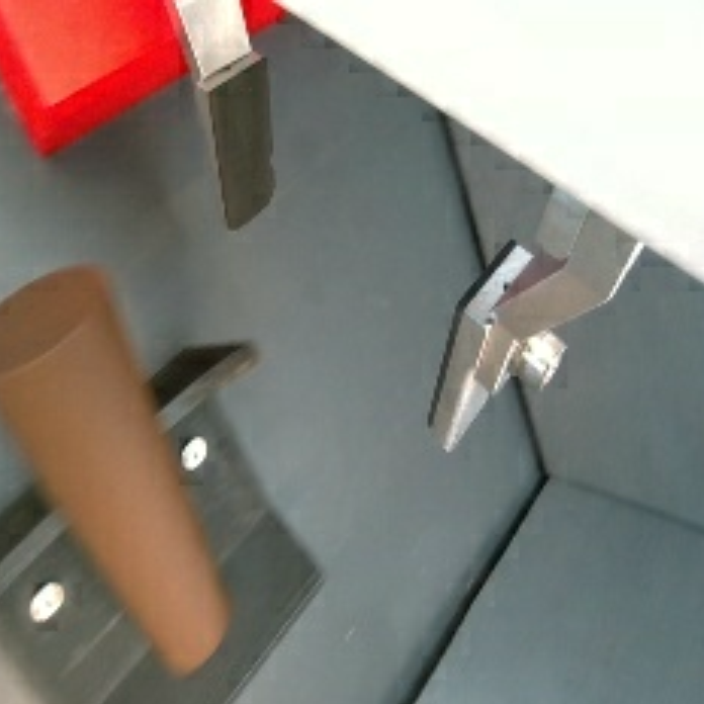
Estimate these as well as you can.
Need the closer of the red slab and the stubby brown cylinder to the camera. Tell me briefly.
The stubby brown cylinder is closest.

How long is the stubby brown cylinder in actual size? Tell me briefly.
Probably 5.8 in.

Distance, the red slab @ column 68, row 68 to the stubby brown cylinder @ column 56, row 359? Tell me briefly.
Roughly 3.8 in in a straight line.

